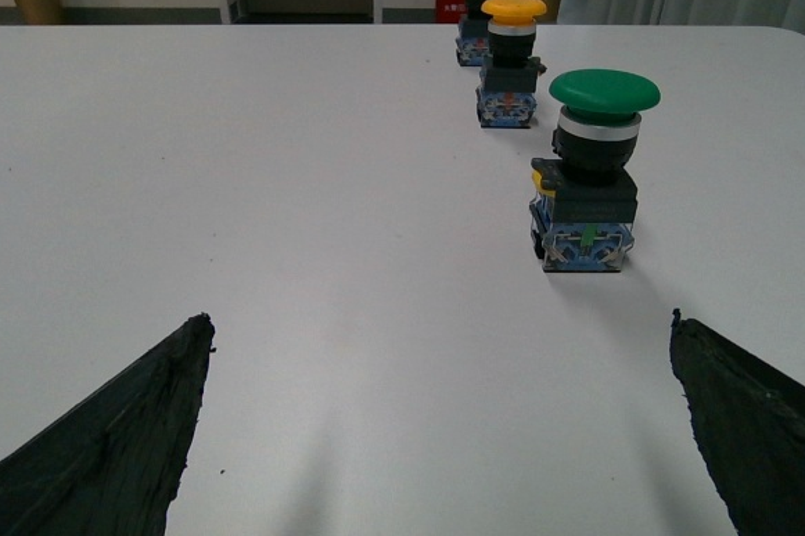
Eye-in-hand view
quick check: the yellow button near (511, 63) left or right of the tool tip right
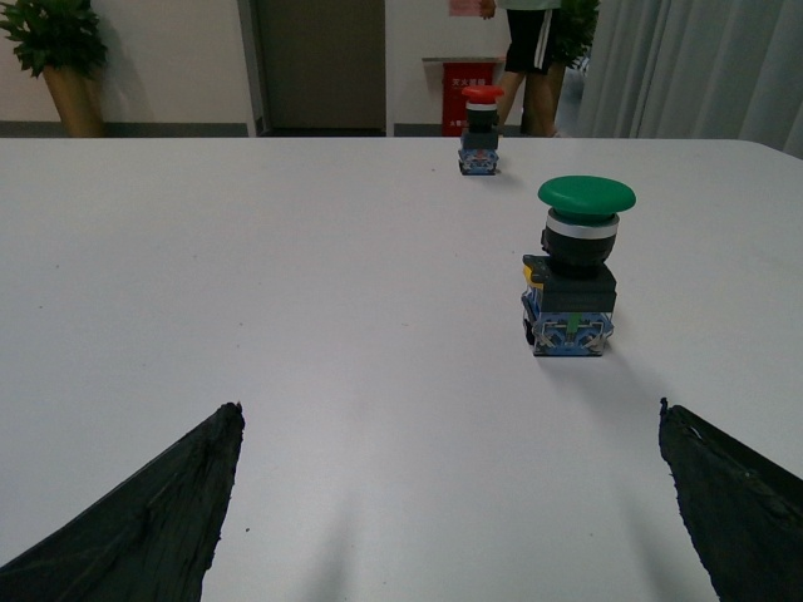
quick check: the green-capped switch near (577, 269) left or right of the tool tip right
